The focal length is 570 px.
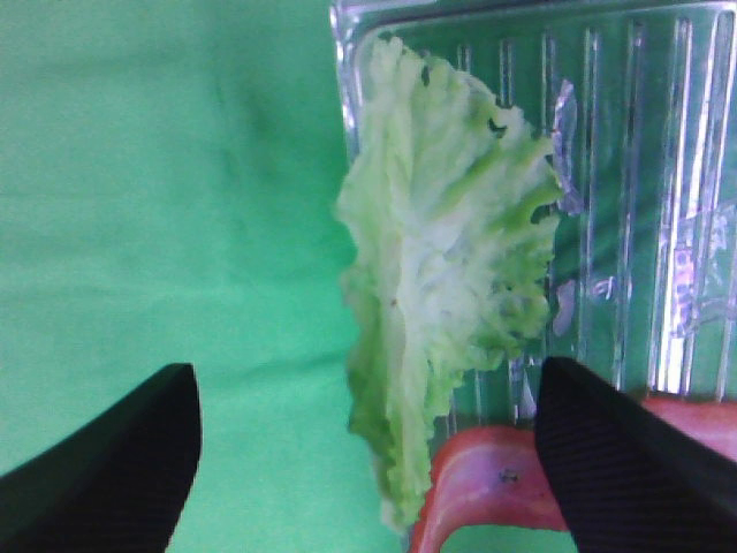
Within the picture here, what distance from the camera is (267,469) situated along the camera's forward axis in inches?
8.58

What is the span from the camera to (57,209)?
181 millimetres

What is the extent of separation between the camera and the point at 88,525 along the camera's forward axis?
7.5 cm

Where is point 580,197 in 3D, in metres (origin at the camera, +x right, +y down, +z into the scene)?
(0.063, -0.016, 0.167)

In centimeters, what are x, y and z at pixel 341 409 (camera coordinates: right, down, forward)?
(-0.9, 5.7, 20.4)

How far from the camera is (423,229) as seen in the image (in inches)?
6.41

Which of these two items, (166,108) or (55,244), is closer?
(166,108)

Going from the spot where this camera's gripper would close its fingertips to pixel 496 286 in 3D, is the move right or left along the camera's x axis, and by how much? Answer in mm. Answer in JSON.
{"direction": "right", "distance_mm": 41}

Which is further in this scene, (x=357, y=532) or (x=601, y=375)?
(x=357, y=532)

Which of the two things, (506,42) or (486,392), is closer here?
(506,42)

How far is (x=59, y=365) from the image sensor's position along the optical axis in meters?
0.205

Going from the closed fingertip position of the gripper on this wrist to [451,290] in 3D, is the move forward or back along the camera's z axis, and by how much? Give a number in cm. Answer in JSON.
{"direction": "forward", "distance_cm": 5.3}

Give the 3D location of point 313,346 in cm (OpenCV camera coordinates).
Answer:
(-1.8, 3.3, 19.5)

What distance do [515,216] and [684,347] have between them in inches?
2.86

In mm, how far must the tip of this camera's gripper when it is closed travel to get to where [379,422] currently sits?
10

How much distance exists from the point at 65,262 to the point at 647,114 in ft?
0.602

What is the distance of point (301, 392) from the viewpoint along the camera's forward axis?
0.665 ft

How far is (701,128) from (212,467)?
0.201m

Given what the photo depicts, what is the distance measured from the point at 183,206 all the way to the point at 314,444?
0.099 m

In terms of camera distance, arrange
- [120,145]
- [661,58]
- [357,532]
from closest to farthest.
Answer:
[661,58] → [120,145] → [357,532]

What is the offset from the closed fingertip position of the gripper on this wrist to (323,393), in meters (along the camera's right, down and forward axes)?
(-0.015, 0.019, 0.082)

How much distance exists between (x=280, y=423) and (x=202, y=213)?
83 millimetres

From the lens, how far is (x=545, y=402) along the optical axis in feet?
0.380

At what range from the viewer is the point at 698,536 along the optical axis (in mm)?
68

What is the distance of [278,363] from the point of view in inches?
7.82

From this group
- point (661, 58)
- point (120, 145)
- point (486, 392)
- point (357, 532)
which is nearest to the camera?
point (661, 58)

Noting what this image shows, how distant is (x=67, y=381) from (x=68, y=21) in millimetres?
124
